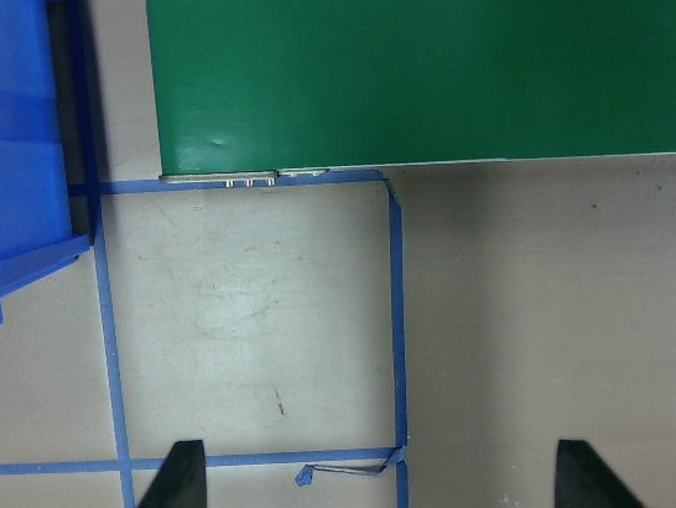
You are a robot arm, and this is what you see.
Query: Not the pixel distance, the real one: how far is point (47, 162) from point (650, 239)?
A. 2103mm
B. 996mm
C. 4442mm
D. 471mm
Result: D
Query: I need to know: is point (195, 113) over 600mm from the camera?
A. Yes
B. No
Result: B
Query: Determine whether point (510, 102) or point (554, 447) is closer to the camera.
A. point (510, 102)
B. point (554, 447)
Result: A
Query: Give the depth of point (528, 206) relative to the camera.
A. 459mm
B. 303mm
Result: A
